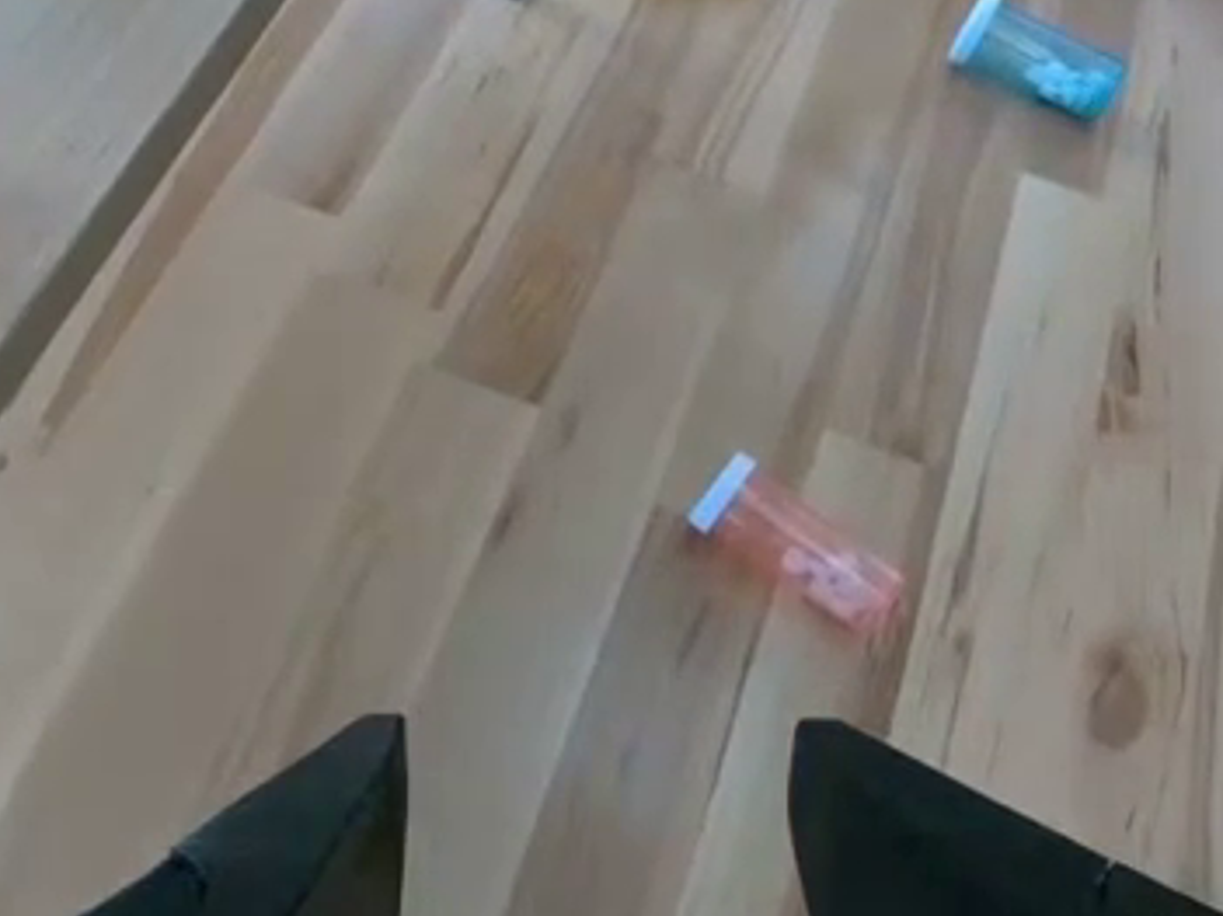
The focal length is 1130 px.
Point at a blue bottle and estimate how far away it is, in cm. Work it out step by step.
Location: (1029, 50)
Edges: (959, 22), (1115, 100)
Size in pixels = sqrt((1115 - 959)^2 + (100 - 22)^2) = 174 px
True size ≈ 6.7 cm
Distance = focal length * true size / size in pixels = 1130 * 6.7 / 174 = 43.5 cm
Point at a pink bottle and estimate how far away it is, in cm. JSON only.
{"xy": [796, 548], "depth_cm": 33.8}
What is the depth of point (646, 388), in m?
0.368
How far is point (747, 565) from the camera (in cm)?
34.4
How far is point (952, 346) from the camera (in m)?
0.387
